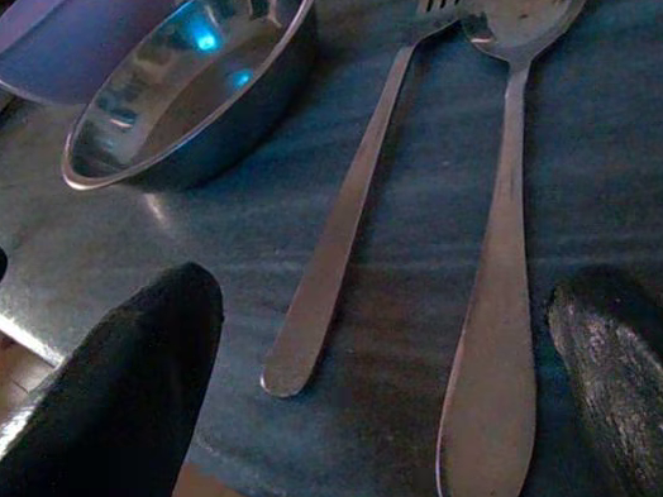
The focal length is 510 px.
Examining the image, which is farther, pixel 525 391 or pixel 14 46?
pixel 14 46

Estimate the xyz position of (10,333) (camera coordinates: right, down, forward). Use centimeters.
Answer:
(-15.0, 4.0, 24.4)

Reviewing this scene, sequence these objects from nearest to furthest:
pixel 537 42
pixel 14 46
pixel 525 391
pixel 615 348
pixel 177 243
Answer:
pixel 615 348, pixel 525 391, pixel 537 42, pixel 177 243, pixel 14 46

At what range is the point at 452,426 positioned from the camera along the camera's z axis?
0.329 ft

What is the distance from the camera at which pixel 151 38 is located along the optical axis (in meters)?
0.261

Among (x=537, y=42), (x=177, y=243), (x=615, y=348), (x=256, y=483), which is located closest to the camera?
(x=615, y=348)

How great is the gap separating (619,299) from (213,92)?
0.218 meters

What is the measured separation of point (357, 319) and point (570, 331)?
5.6 centimetres

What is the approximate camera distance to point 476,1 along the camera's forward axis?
172 millimetres

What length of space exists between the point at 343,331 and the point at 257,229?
0.206 feet

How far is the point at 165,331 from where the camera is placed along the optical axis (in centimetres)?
7.5

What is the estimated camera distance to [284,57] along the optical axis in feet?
0.598

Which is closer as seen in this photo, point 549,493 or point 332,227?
point 549,493

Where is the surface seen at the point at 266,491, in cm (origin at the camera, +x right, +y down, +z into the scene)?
(-1.5, 5.7, 12.0)

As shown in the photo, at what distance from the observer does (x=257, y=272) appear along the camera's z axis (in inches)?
6.58

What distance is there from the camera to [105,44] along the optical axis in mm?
266

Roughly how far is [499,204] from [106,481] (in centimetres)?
9.9

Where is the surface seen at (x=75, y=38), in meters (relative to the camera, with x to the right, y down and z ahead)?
(-0.125, -0.103, 0.257)

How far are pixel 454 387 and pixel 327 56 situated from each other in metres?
0.157

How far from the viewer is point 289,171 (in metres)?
0.186

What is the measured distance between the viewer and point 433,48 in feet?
0.577

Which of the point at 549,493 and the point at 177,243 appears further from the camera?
the point at 177,243

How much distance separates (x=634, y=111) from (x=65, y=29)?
0.251 metres
